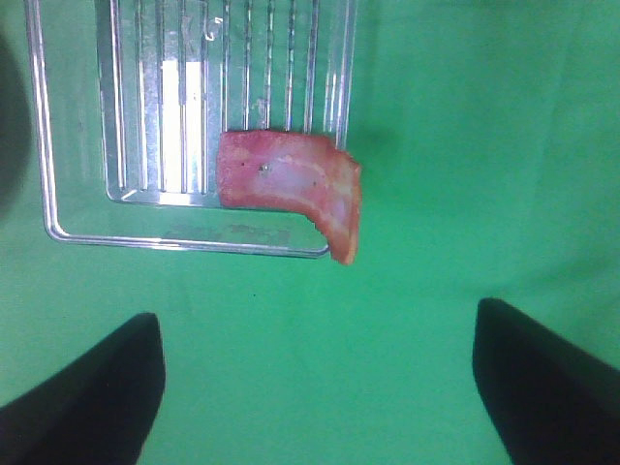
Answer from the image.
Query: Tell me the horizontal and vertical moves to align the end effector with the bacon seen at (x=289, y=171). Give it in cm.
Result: 0.8 cm to the left; 0.2 cm up
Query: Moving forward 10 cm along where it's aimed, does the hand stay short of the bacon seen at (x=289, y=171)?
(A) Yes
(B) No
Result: (A)
